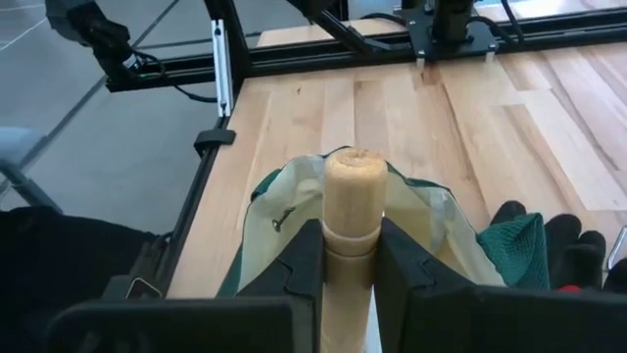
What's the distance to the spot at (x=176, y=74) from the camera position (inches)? Roughly 23.5 in from the viewpoint.
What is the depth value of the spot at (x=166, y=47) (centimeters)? 263.6 cm or so.
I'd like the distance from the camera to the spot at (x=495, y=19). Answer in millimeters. Around 569 mm.
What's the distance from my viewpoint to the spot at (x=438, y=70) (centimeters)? Maybe 51.0 cm.
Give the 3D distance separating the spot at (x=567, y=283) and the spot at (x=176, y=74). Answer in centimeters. About 63.7 cm, straight-line.
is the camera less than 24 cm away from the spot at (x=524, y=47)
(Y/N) N
